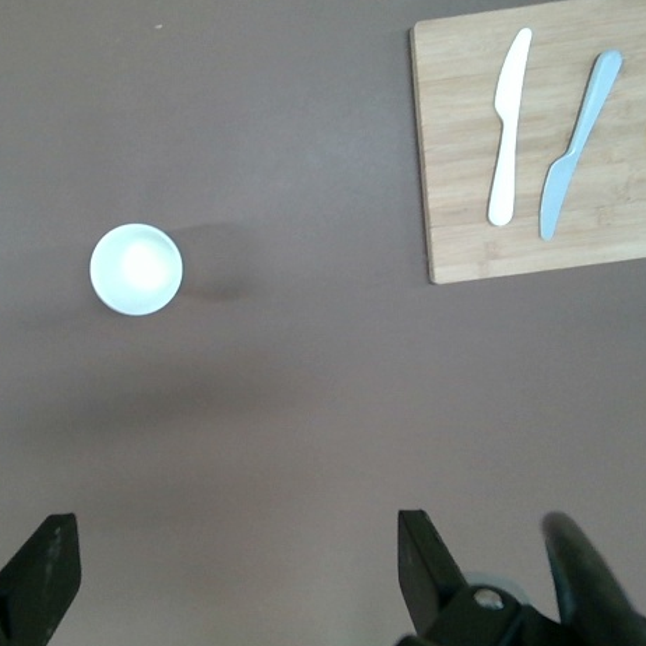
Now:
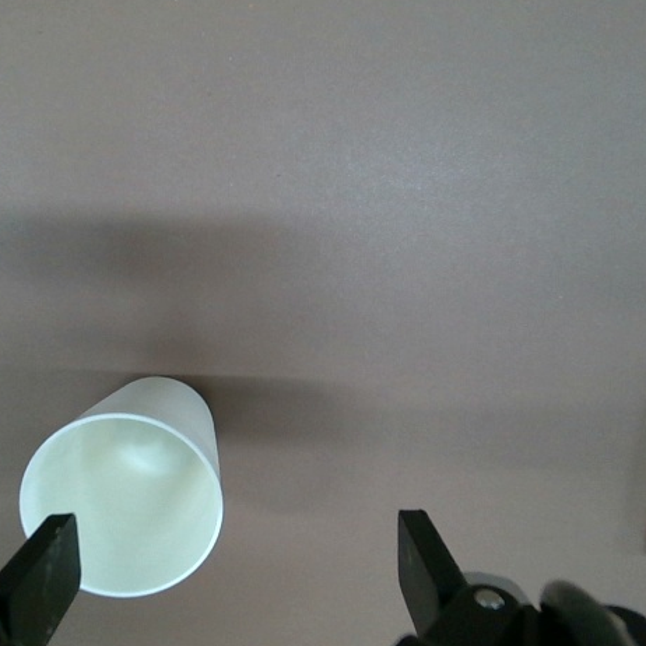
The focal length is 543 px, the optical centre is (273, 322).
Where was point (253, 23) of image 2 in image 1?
[160, 46]
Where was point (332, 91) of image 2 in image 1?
[205, 71]
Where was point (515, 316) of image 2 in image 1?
[324, 166]
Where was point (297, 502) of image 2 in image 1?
[235, 290]
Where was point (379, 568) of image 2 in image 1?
[287, 320]
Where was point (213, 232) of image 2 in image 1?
[162, 154]
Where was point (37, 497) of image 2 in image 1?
[100, 279]
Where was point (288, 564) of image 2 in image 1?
[238, 327]
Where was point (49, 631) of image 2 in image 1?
on the gripper
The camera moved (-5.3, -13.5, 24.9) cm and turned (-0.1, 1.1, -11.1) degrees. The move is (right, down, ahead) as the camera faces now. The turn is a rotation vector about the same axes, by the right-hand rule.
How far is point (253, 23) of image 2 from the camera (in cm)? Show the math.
Match in image 1: (160, 46)
Lens distortion: small
With the camera's turn undone = (160, 46) rotated by (0.1, -1.1, 11.1) degrees = (205, 26)
Disparity in x = 205 - 253 = -48 px
Pixels from centre = 205 - 273 = -68 px
Depth = (focal length × move right - pixels from centre × move ahead) / disparity = (543 × (-5.3) - (-68) × 24.9) / (-48) = (-2877.9 - (-1693.2)) / (-48) = -1184.7 / (-48) = 24.7 cm
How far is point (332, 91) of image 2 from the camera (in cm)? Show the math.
Match in image 1: (205, 71)
Lens distortion: small
With the camera's turn undone = (205, 71) rotated by (0.1, -1.1, 11.1) degrees = (244, 60)
Disparity in x = 244 - 332 = -88 px
Pixels from centre = 244 - 273 = -29 px
Depth = (focal length × move right - pixels from centre × move ahead) / disparity = (543 × (-5.3) - (-29) × 24.9) / (-88) = (-2877.9 - (-722.1)) / (-88) = -2155.8 / (-88) = 24.5 cm
